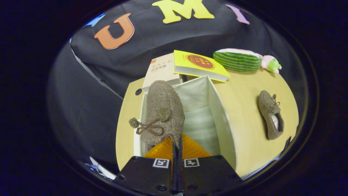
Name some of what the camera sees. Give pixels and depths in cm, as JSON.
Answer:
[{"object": "yellow book", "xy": [198, 65], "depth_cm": 31.6}, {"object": "open white storage box", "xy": [217, 109], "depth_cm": 20.2}, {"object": "watermelon-striped plush", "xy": [237, 60], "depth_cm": 30.2}, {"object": "wooden table", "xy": [245, 87], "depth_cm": 31.5}, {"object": "cream book", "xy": [160, 71], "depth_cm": 37.4}, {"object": "fuzzy brown shoe", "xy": [163, 111], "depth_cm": 13.7}]

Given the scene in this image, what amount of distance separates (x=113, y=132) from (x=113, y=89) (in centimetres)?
50.7

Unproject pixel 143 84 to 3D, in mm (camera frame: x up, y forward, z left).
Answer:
(70, 355, 140)

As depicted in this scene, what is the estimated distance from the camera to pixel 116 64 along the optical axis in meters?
0.515

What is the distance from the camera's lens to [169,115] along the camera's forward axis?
0.132m

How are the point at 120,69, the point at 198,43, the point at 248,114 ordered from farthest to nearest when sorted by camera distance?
the point at 120,69 > the point at 198,43 > the point at 248,114

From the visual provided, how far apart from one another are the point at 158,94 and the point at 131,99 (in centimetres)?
45.9

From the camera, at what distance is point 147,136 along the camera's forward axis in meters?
0.129

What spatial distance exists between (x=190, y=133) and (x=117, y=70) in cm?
74.2

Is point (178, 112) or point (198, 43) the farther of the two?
point (198, 43)

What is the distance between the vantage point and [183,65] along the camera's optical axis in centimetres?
28.9

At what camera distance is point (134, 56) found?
19.75 inches

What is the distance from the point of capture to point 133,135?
0.361 metres

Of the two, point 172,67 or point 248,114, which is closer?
point 248,114

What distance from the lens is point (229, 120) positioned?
13.7cm

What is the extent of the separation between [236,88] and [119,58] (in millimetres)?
775

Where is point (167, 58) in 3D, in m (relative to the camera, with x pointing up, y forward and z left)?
(0.251, 0.429, 0.050)

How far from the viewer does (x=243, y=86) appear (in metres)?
0.322
